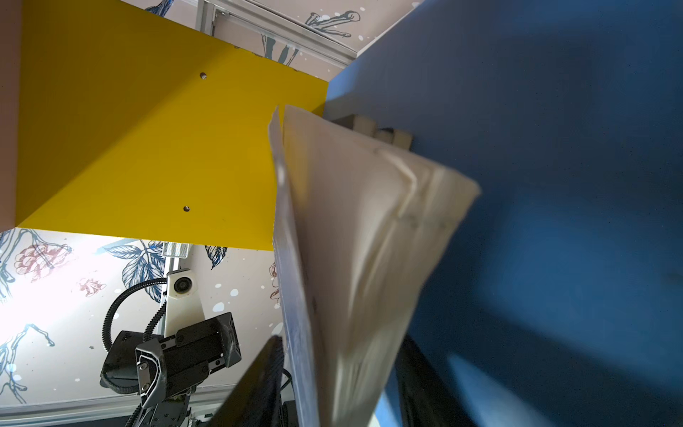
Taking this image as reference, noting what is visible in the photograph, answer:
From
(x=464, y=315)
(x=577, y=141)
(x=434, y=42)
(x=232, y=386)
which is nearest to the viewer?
(x=577, y=141)

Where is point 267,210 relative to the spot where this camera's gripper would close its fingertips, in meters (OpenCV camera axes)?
(-0.085, -0.050, 0.191)

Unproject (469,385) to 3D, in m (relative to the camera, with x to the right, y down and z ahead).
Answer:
(0.042, 0.054, 0.078)

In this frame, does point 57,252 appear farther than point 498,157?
Yes

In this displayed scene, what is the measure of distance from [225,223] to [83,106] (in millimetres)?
153

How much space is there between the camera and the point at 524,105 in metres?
0.073

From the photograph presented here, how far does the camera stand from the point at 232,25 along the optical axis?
566 mm

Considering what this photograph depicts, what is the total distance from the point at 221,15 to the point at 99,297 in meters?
0.725

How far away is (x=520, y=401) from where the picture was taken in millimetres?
65

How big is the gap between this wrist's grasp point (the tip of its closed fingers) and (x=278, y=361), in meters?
0.023

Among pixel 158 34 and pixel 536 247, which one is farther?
pixel 158 34

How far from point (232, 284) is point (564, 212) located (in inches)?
31.17

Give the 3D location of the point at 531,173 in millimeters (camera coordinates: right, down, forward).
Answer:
(55, -10, 69)

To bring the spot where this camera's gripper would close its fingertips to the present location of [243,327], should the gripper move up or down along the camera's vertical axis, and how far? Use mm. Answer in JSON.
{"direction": "down", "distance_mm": 302}

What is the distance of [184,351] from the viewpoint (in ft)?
1.042

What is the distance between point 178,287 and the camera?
1.112 ft

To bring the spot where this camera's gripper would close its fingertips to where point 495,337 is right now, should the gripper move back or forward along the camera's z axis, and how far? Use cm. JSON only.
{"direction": "back", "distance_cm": 2.1}

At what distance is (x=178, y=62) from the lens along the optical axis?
229mm

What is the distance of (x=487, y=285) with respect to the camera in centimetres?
7.8

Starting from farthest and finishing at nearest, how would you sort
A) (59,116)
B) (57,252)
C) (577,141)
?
(57,252)
(59,116)
(577,141)

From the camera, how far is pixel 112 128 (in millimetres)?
222

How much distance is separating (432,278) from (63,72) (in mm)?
324

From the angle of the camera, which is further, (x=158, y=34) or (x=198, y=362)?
(x=198, y=362)

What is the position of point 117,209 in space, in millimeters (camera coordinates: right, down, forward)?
(-218, -1, 235)

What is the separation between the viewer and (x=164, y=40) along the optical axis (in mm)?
223

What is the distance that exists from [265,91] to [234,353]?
1.013ft

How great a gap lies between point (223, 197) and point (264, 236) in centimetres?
6.3
